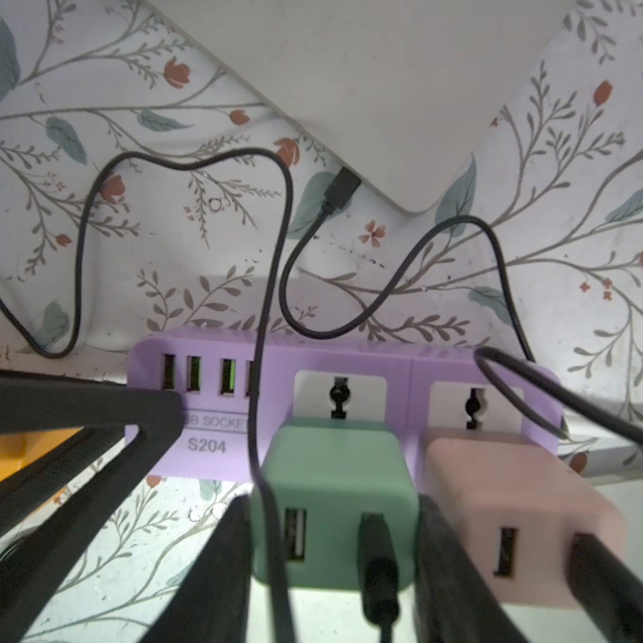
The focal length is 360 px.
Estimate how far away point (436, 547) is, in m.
0.07
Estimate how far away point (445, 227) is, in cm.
15.8
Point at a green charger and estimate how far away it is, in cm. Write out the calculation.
Position in the image: (335, 470)
Opposite edges: (277, 502), (418, 507)
Size in the image = √((418 - 277)² + (507 - 502)²) = 141 px
Actual size ≈ 3.4 cm
Distance from the camera = focal length · actual size / size in the image = 360 · 3.4 / 141 = 8.7 cm
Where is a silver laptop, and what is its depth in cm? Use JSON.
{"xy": [392, 79], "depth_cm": 14.7}
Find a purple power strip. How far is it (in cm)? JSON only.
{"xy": [210, 449], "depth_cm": 13.2}
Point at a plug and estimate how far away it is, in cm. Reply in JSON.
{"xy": [517, 505], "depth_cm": 9.1}
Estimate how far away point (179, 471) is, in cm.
13.4
